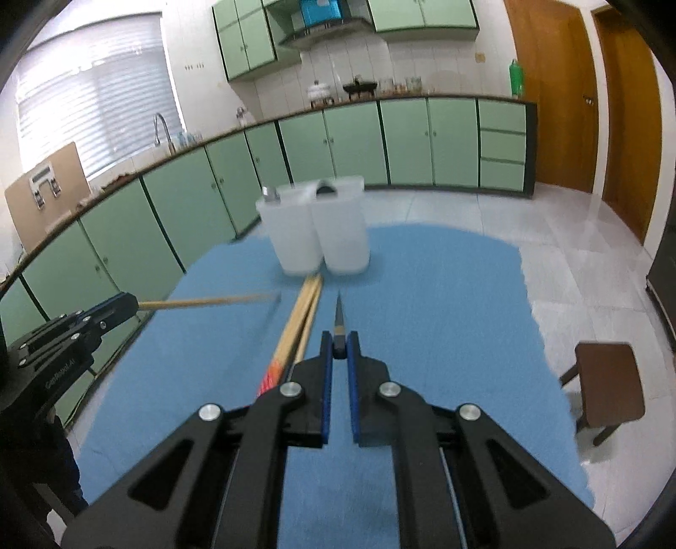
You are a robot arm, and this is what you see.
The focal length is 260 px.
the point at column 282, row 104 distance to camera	231.7 centimeters
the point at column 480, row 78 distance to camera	148.2 centimeters
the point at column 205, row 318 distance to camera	36.4 centimeters
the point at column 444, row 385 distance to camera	21.9 centimeters
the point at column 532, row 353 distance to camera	21.4 centimeters
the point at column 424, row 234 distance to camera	43.6 centimeters
